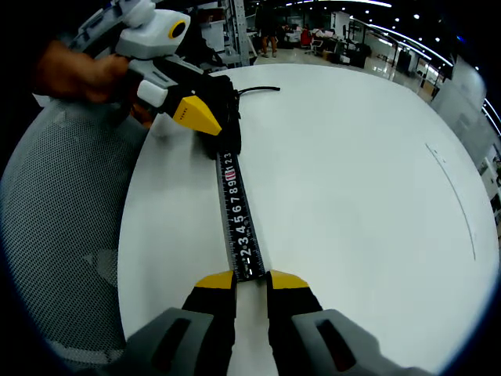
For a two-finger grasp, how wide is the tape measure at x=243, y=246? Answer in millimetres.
Around 23 millimeters
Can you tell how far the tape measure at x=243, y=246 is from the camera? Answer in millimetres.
Around 125 millimeters
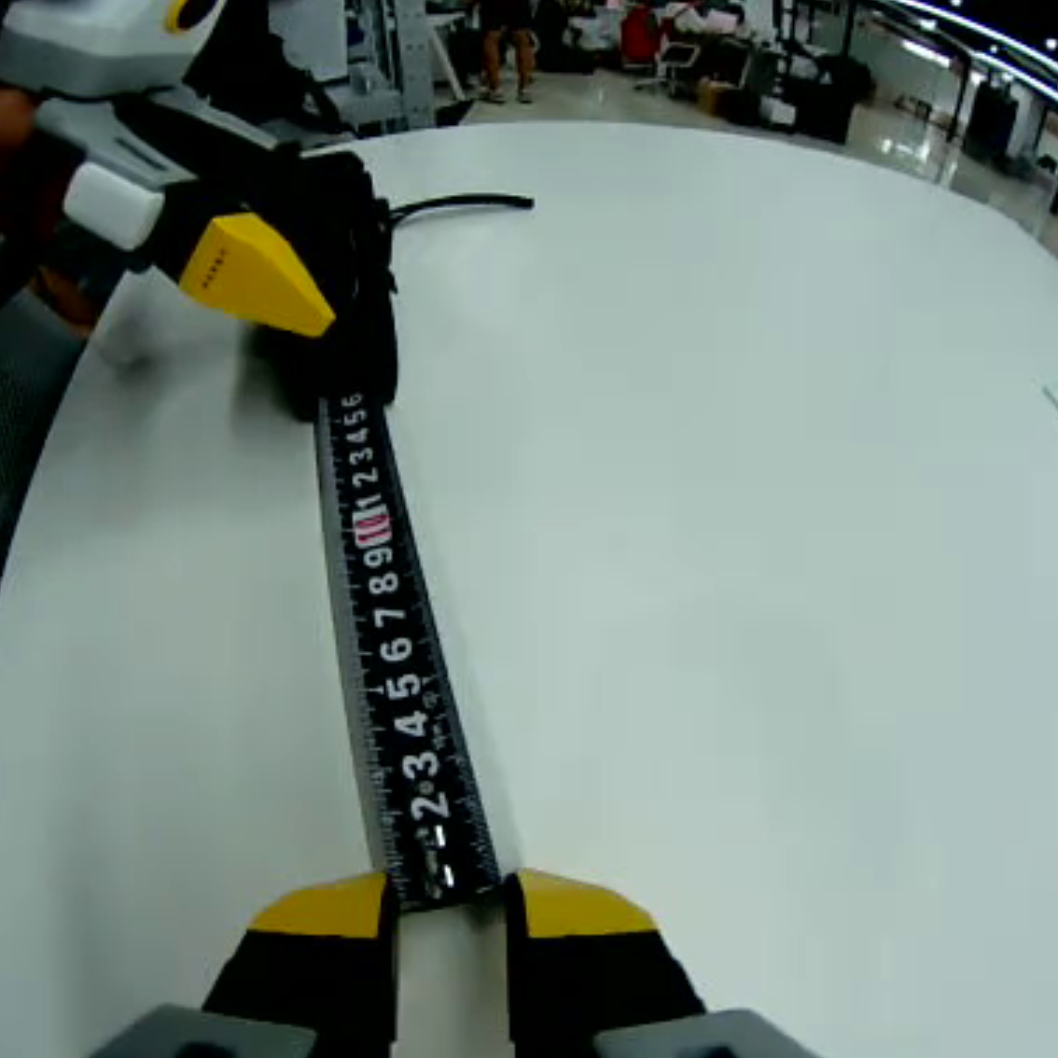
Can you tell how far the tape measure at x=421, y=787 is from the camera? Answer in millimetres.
Around 125 millimeters
